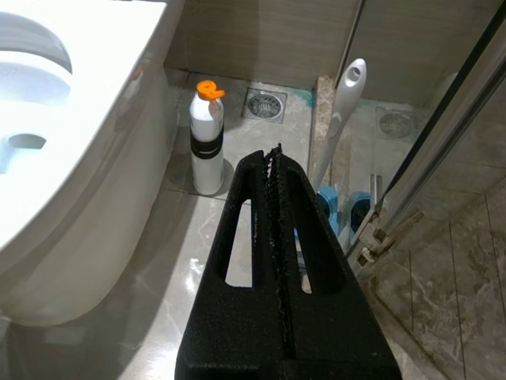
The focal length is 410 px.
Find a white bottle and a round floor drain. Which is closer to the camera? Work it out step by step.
White bottle: pixel (206, 140), depth: about 67.8 cm
Round floor drain: pixel (267, 104), depth: about 94.4 cm
Compare the depths: 67.8 < 94.4
Closer: white bottle
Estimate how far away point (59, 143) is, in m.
0.401
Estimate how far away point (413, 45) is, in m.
0.778
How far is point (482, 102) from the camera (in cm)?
27.0
